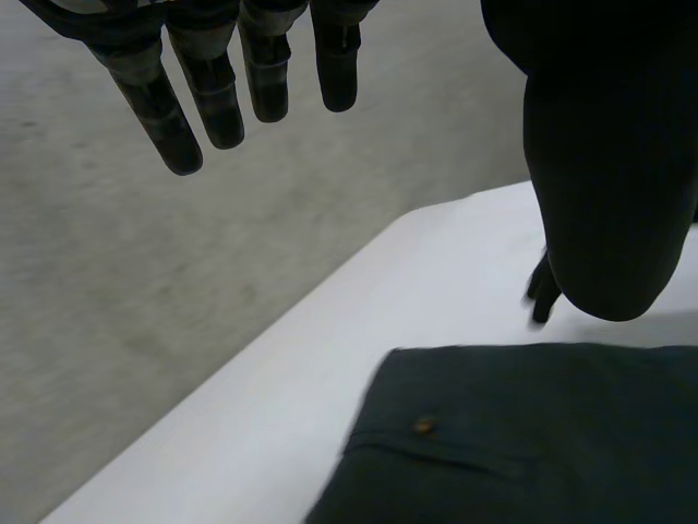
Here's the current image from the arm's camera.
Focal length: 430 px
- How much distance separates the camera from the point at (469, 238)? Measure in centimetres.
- 66.5 centimetres
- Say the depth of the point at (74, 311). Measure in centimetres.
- 56.1 centimetres
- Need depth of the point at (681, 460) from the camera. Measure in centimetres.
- 22.9 centimetres
